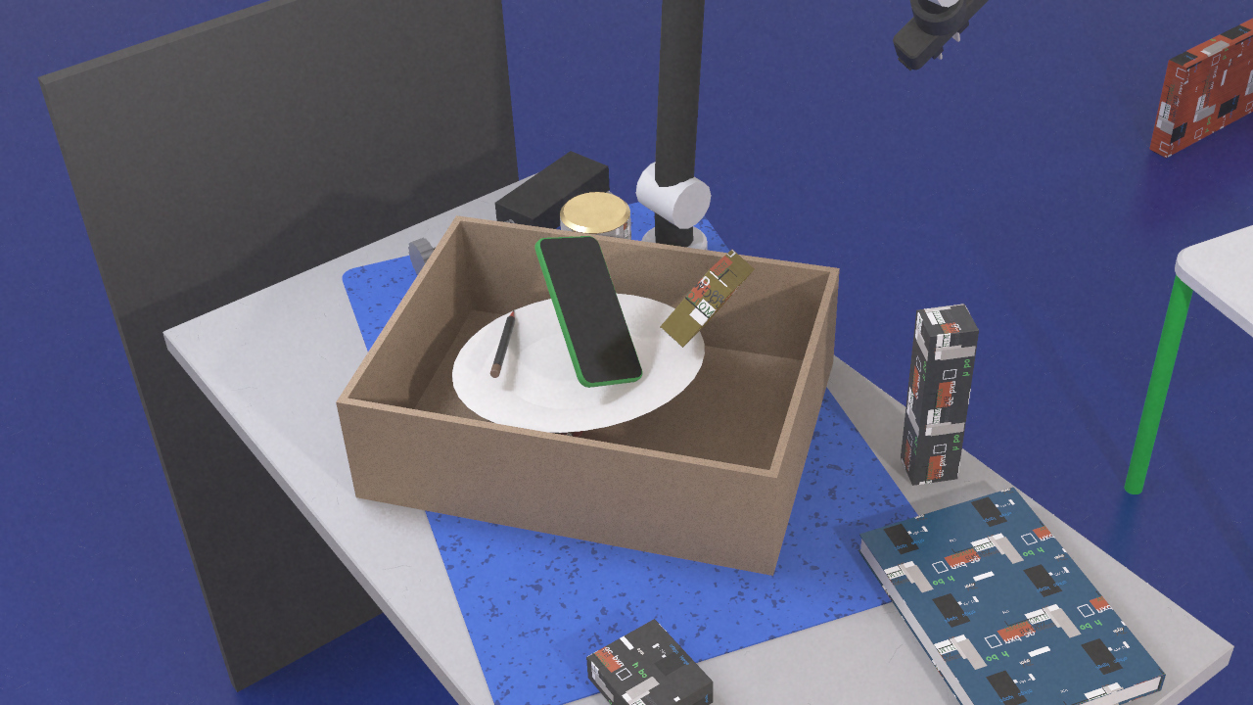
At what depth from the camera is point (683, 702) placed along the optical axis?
120.7 centimetres

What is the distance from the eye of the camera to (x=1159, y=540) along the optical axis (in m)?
2.372

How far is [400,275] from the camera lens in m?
1.700

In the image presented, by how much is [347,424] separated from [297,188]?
1.788 ft

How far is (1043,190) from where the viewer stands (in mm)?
3126

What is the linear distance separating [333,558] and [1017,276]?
144.2 cm

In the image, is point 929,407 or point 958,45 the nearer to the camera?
point 929,407

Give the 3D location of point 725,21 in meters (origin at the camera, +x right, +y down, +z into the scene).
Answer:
(0.245, -0.817, 3.743)

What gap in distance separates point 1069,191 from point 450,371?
1.933 metres

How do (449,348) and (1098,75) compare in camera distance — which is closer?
(449,348)

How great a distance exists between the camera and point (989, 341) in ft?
9.054

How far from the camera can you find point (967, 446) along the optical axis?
2548mm

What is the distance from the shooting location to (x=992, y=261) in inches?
115.90

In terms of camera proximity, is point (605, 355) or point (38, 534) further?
point (38, 534)

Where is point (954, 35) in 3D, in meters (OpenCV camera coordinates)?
(0.394, -0.380, 1.820)

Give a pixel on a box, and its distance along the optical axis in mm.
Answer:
[707, 298], 1394 mm

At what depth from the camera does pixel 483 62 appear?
189.9 centimetres

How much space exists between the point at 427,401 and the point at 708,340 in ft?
0.970
